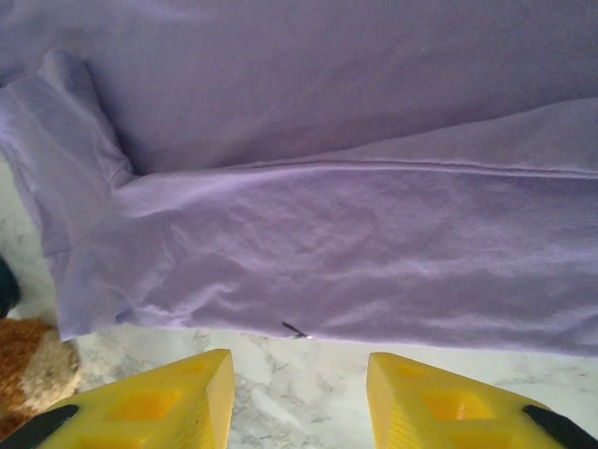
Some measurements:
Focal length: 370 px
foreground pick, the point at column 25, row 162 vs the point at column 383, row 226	the point at column 383, row 226
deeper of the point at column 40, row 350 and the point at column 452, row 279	the point at column 40, row 350
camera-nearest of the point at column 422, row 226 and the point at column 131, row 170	the point at column 422, row 226
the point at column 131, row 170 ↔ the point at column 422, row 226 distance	18.9 centimeters
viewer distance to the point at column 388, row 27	13.5 centimeters
